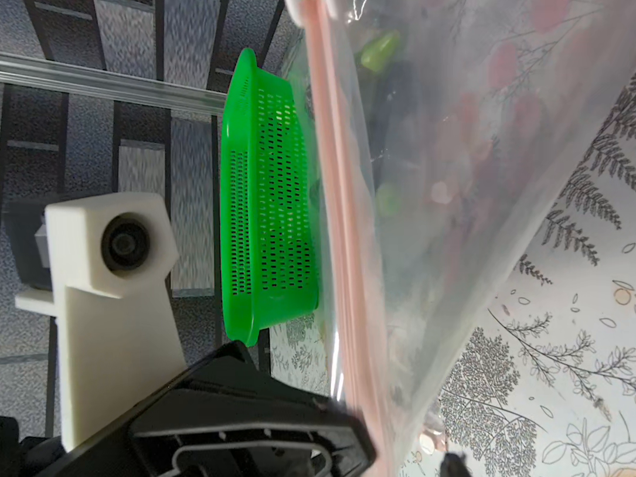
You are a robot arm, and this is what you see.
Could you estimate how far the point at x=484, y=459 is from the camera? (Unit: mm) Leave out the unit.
246
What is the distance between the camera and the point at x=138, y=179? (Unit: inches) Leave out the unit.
33.5
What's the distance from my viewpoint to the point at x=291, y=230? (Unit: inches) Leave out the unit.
20.7
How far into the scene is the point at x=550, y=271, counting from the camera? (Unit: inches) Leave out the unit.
8.0
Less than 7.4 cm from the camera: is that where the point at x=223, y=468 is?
No.
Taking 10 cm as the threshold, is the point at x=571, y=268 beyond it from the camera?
Yes.
